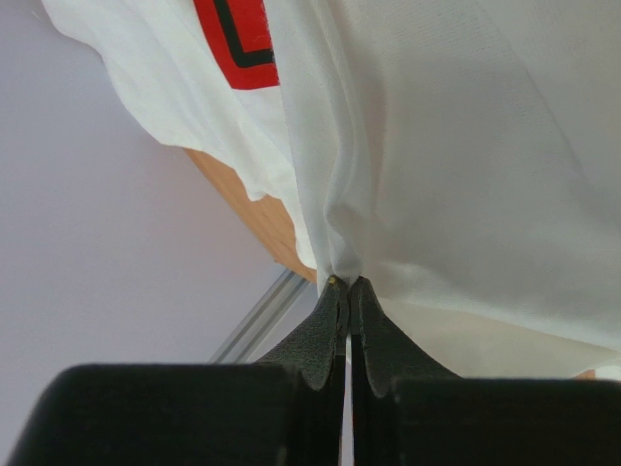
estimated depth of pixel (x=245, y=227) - 0.59m.
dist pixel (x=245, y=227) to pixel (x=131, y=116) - 0.20m.
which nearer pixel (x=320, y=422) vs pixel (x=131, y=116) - Pixel (x=320, y=422).
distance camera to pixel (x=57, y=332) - 0.46m.
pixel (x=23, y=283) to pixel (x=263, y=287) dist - 0.30m.
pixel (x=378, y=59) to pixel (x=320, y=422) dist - 0.13m.
